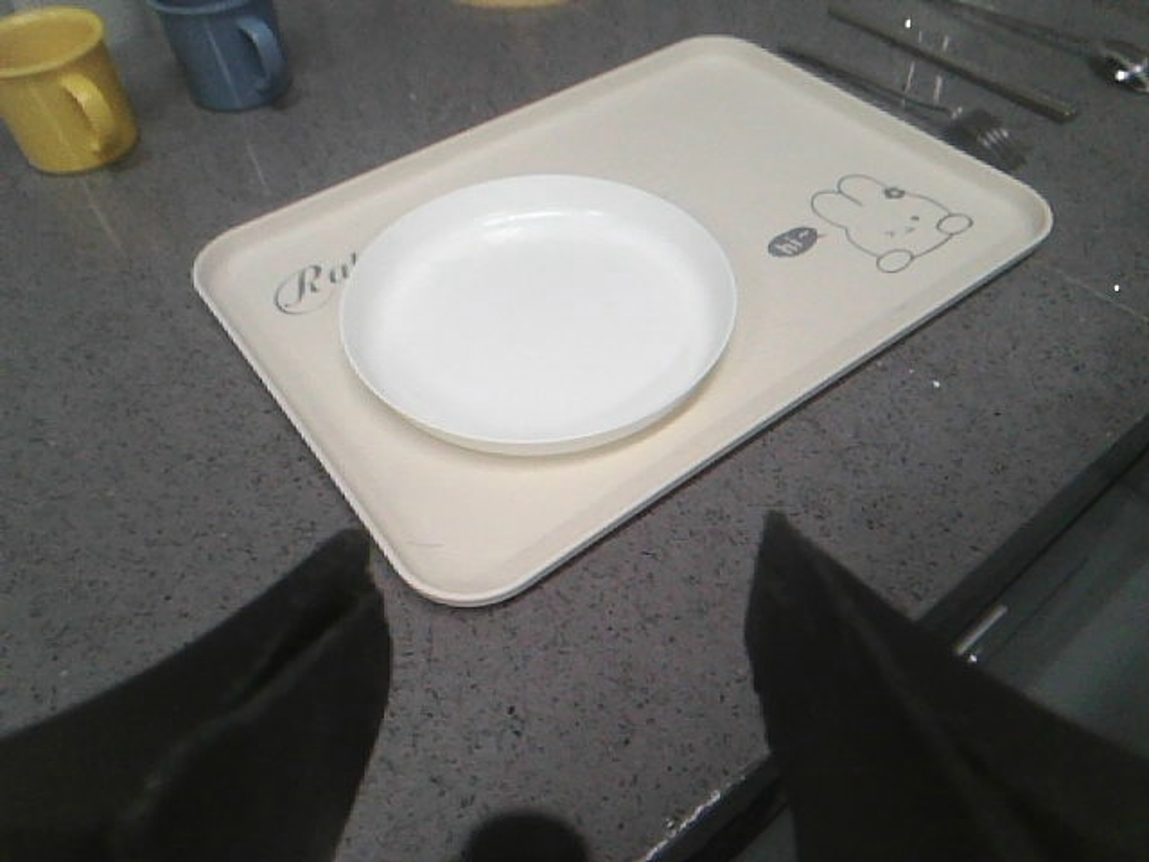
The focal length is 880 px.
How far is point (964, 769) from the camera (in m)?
0.069
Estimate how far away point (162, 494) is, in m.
0.367
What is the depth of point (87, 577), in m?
0.342
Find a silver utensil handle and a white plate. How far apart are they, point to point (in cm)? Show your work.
Silver utensil handle: pixel (1027, 97), depth: about 53.7 cm
White plate: pixel (532, 315), depth: about 42.4 cm
Offset in the image plane: about 32.6 cm
Depth offset = 53.7 - 42.4 = 11.3 cm
Straight-line distance = sqrt(offset in the image plane^2 + depth offset^2) = sqrt(32.6^2 + 11.3^2) = 34.5 cm
